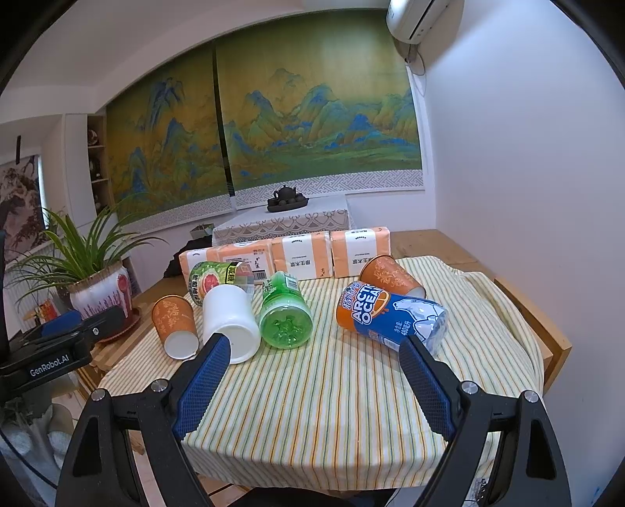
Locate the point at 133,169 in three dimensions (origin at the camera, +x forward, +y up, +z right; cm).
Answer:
(172.2, 99.6, -177.2)

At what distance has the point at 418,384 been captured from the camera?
0.284ft

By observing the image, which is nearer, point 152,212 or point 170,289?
point 170,289

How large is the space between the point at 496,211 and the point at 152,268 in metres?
2.83

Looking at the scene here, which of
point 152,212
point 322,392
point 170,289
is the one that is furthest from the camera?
point 152,212

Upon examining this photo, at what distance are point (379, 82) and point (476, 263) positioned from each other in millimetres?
1428

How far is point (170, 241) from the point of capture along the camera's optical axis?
1980 mm

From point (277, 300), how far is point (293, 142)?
5.370 feet

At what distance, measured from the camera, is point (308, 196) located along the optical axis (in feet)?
5.73

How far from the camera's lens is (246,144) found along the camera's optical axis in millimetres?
1617

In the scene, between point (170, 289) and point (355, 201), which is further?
point (355, 201)

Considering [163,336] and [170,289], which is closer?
[163,336]

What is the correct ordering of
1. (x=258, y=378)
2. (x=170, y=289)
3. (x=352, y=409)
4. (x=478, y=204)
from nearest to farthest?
(x=352, y=409) → (x=258, y=378) → (x=478, y=204) → (x=170, y=289)

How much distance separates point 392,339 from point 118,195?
2.82 metres

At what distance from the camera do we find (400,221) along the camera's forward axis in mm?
1742

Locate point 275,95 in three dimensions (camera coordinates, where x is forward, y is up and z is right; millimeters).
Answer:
(1442, 1316, -283)

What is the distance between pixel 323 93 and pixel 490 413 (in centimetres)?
191.4

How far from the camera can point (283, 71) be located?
4.436 feet

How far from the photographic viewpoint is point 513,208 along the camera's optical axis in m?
0.72

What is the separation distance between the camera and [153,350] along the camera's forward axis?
309mm

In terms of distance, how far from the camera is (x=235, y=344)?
0.26 m

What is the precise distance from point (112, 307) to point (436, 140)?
1857 mm

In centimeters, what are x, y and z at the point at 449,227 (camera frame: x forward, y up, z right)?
(146.3, 29.7, 94.5)
